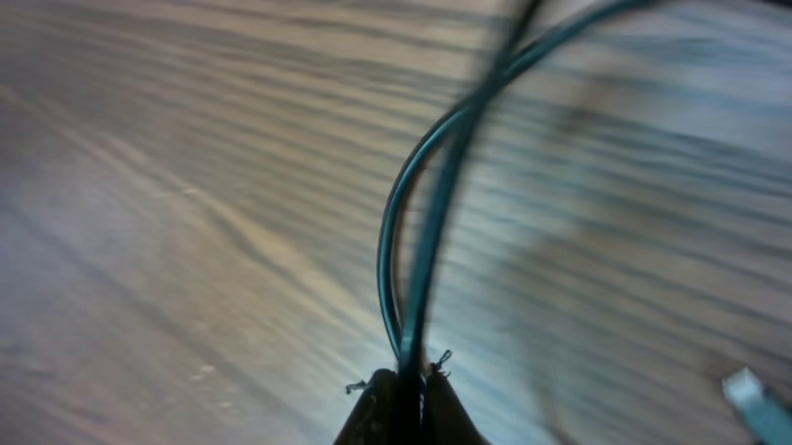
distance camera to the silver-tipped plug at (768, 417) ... 12.4 cm.
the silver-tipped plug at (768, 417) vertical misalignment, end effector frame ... 2.8 cm down.
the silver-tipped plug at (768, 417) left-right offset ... 10.2 cm right.
